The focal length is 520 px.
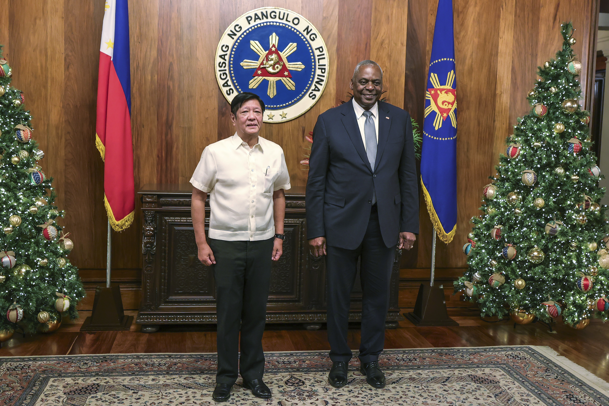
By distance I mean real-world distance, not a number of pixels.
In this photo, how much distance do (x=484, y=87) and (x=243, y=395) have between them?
3.18 metres

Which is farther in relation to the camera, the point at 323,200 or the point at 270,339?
the point at 270,339

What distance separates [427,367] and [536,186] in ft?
5.32

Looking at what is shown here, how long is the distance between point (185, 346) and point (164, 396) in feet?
2.47

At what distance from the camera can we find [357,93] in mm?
2605

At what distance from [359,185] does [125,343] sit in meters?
1.85

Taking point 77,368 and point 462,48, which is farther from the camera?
point 462,48

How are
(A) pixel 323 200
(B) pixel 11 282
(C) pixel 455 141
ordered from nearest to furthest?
1. (A) pixel 323 200
2. (B) pixel 11 282
3. (C) pixel 455 141

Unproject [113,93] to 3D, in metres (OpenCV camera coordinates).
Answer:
(-1.29, -0.74, 3.51)

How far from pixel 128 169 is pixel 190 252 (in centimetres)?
73

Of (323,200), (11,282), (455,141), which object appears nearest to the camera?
(323,200)

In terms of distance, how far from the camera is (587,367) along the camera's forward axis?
10.1 ft

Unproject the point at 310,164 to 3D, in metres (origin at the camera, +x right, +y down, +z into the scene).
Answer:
(0.03, -0.20, 2.65)

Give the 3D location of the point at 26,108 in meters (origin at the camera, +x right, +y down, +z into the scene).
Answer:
(-2.03, -0.69, 3.79)

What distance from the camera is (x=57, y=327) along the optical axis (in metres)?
3.45

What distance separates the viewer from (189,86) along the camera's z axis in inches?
155

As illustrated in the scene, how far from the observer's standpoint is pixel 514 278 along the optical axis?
374cm

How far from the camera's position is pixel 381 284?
2734 millimetres

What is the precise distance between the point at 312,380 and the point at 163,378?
0.79 meters

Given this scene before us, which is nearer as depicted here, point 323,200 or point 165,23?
point 323,200

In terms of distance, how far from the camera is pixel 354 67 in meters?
4.09

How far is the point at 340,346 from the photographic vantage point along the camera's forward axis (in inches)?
108

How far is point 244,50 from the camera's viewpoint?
156 inches
